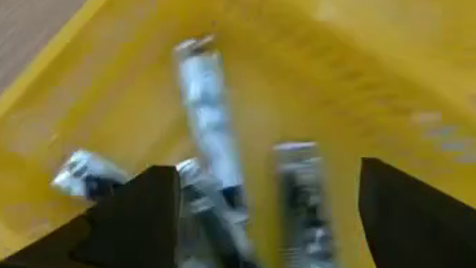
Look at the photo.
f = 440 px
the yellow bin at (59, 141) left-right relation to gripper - Left
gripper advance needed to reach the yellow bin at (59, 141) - 49 millimeters
